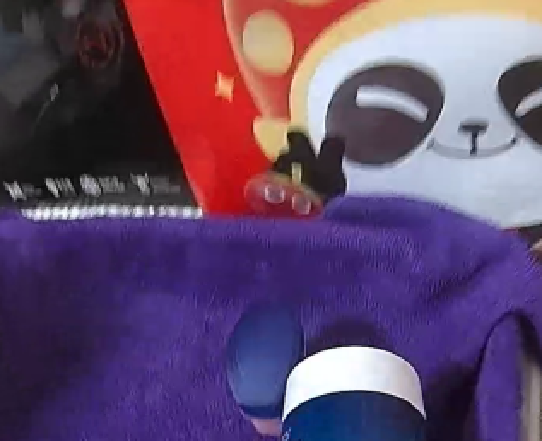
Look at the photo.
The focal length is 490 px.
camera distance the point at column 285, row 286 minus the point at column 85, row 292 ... -0.03 metres
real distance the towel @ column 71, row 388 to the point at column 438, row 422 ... 0.14 metres
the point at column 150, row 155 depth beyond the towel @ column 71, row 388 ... 0.05 metres
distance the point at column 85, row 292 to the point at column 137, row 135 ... 0.07 metres
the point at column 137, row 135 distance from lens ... 0.22 metres
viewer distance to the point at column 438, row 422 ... 0.14 metres
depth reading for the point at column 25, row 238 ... 0.21 metres
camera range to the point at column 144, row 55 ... 0.17 metres
